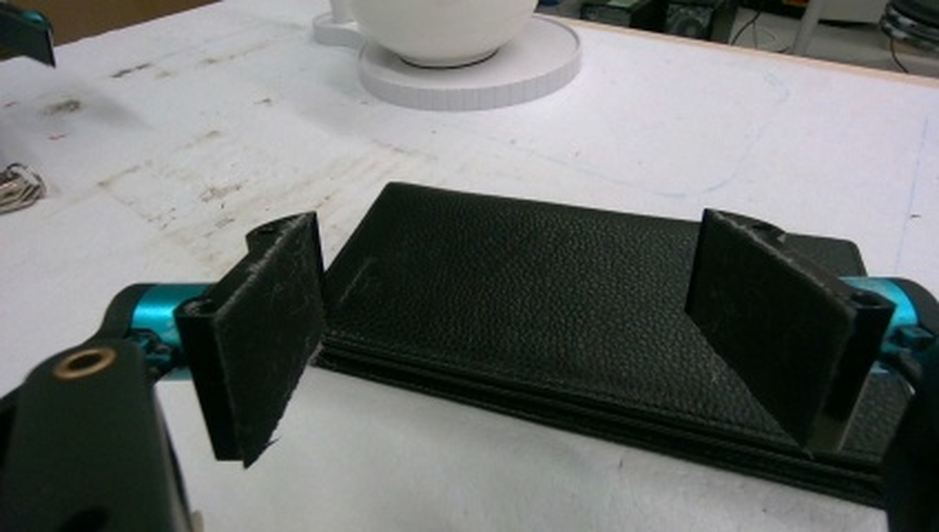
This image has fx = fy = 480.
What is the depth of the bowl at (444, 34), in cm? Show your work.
Actual span ≈ 10.3 cm
Opposite edges: (364, 34), (517, 34)
Span in pixels = 517 - 364 = 153 px
Depth = focal length × actual span / span in pixels = 480 × 10.3 / 153 = 32.3 cm
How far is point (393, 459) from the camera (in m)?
0.14
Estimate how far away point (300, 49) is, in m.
0.42
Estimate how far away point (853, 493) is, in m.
0.13
